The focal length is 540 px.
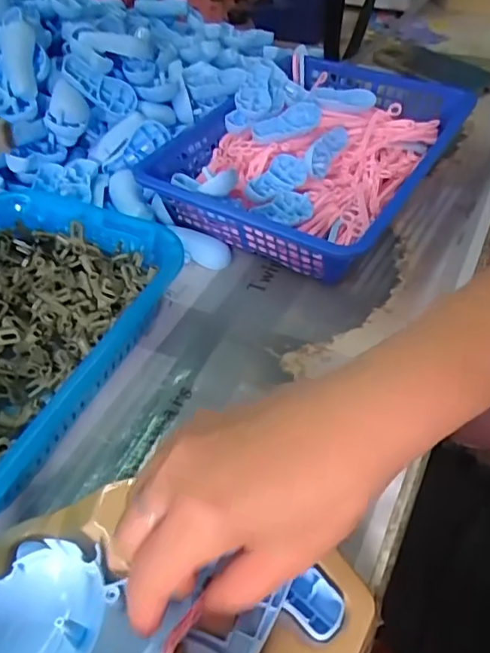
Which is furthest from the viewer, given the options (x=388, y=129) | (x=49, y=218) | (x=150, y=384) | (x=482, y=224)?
(x=388, y=129)

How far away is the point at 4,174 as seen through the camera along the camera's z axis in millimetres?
472

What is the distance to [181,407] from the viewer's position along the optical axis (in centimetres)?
37.0

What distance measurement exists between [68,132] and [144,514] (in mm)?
384

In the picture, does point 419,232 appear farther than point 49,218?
Yes

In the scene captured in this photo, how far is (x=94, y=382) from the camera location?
14.32 inches

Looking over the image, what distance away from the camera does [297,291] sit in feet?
1.465

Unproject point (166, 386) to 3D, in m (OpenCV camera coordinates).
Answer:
(-0.055, 0.043, 0.384)

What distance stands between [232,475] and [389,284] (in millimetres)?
296

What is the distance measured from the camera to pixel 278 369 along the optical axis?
0.389 meters

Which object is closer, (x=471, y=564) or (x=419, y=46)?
(x=471, y=564)

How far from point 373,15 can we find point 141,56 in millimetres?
512

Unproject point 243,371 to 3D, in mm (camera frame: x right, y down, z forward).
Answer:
(-1, 32, 387)

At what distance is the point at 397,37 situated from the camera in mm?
768

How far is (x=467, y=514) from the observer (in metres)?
0.429

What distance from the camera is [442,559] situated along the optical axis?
0.400 m

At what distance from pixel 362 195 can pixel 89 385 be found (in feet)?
0.995

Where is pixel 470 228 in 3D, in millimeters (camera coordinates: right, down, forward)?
(203, -88, 490)

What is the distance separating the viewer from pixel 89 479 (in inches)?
13.18

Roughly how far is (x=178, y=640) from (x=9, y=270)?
0.279 metres

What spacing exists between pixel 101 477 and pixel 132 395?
0.214 ft

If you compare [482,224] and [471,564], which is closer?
[471,564]

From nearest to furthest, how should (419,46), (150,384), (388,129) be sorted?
(150,384) < (388,129) < (419,46)
